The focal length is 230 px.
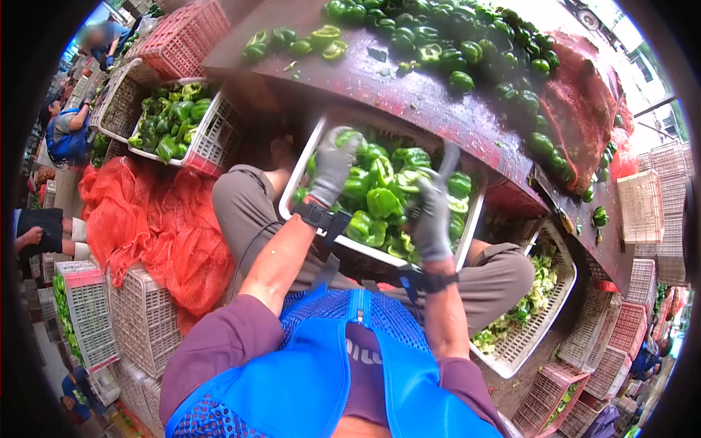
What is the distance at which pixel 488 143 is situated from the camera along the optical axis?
1.676ft

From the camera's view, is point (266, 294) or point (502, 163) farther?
point (502, 163)

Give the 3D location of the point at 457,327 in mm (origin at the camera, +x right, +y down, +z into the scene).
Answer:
(170, 163, 339)

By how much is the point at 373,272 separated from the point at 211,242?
65.9 cm

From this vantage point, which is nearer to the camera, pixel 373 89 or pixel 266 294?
pixel 266 294

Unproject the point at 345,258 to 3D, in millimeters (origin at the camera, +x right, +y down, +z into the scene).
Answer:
(-48, 94, 836)

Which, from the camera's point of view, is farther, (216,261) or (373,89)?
(216,261)

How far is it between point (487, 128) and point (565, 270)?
66.4 cm

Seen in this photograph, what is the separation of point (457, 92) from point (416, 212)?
17.05 inches

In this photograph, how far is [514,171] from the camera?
50.7cm

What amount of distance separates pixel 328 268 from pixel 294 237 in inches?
4.88

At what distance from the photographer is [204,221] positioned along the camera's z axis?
2.490 ft

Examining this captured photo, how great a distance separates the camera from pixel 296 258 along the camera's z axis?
0.376 metres

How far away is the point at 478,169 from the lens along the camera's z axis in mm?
555

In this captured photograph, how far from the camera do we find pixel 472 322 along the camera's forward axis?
41.9 cm

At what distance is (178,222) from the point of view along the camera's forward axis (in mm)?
739

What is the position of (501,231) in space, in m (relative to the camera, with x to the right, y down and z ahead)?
(0.593, -0.006, 0.800)

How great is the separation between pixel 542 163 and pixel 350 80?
2.084 feet

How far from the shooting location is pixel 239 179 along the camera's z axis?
450 millimetres

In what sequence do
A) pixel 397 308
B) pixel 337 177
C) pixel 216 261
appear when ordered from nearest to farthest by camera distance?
pixel 397 308 → pixel 337 177 → pixel 216 261

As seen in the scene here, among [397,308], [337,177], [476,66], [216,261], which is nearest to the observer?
[397,308]

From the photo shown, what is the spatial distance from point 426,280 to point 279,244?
25.8cm

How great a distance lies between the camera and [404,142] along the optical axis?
1.926 feet
